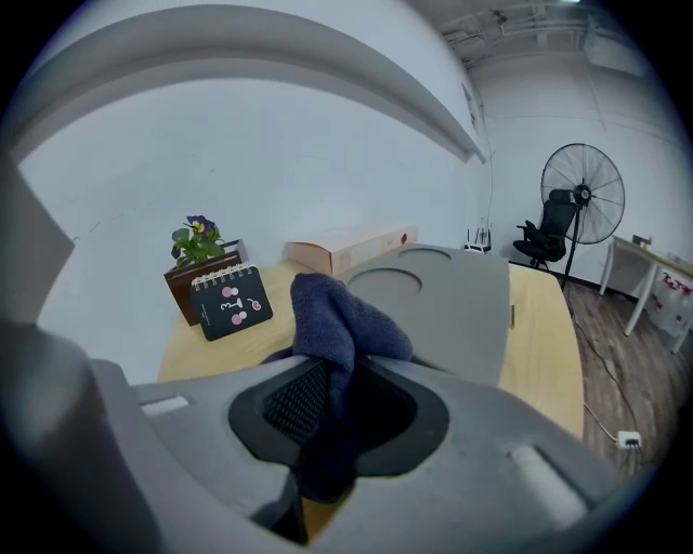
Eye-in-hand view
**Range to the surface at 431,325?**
4.2 inches or so.

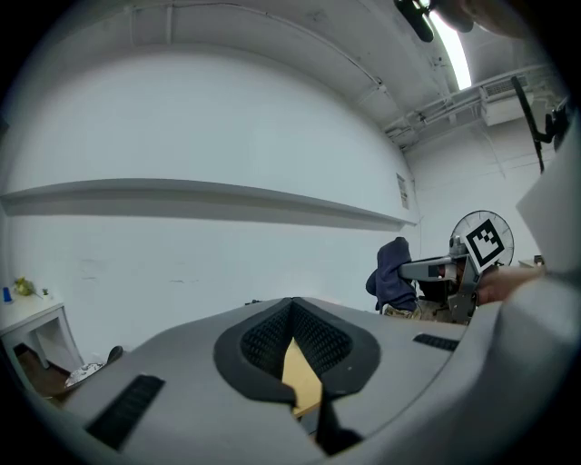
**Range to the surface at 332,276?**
42.7 inches or so.

